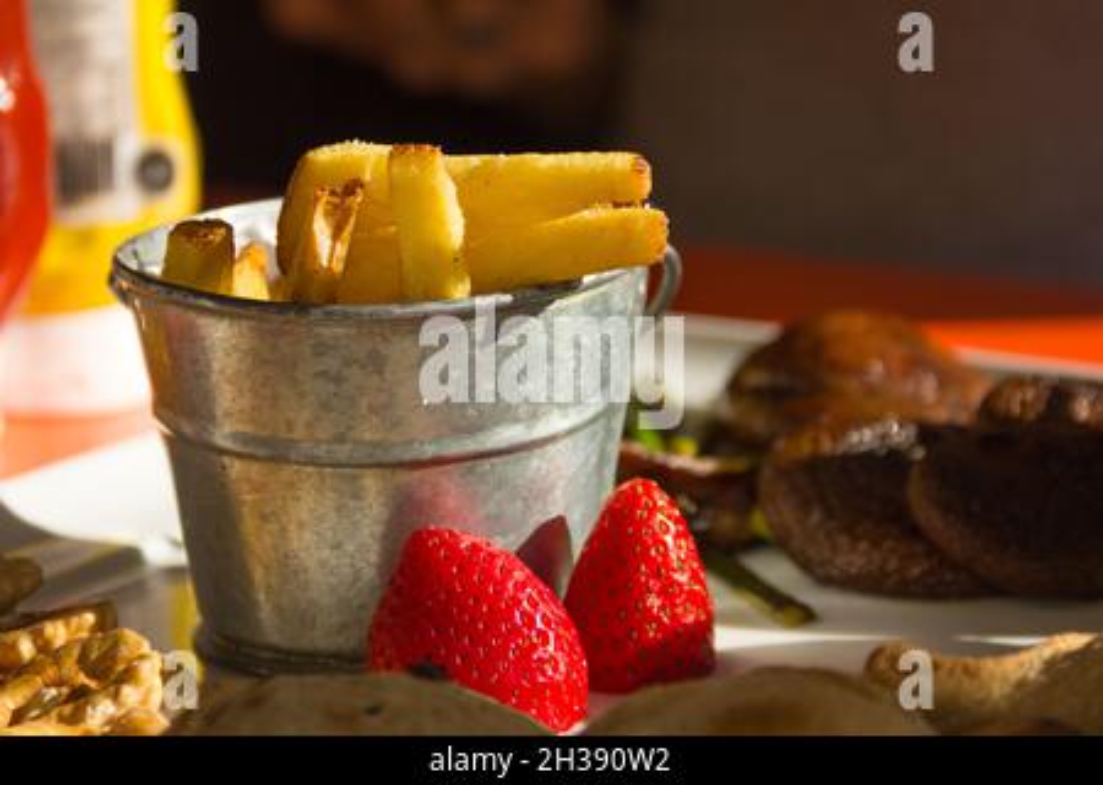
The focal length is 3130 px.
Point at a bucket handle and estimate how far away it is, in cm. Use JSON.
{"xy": [665, 283], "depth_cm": 59.0}
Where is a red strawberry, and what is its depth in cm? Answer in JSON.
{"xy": [481, 626], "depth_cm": 49.7}
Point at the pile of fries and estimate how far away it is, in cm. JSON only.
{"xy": [432, 226], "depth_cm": 50.3}
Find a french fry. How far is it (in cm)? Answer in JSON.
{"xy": [545, 185], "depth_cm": 51.9}
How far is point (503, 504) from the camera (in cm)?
53.8
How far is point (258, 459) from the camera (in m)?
0.529
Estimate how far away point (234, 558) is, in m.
0.542
